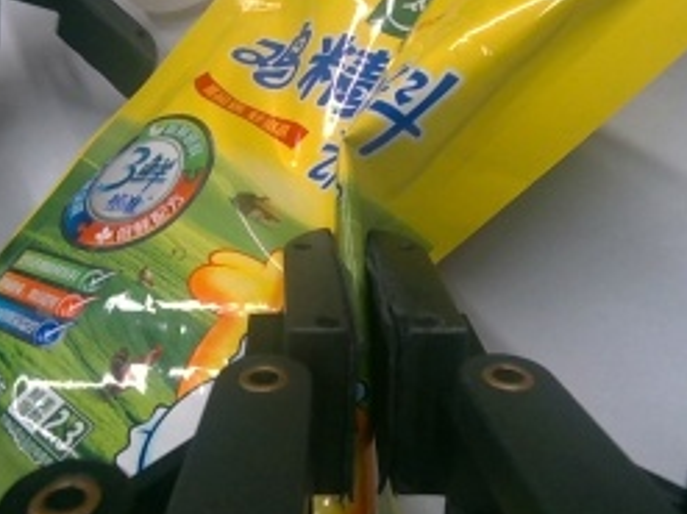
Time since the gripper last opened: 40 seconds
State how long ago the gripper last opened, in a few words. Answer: 40 seconds
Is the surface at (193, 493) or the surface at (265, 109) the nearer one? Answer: the surface at (193, 493)
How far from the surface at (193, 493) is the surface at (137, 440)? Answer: about 43 mm
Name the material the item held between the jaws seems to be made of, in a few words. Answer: Thin, glossy plastic film
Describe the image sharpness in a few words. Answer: Somewhat soft and grainy
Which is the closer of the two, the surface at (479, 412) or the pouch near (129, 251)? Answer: the surface at (479, 412)
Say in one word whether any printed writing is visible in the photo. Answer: Yes
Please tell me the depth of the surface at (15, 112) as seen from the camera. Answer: about 227 mm
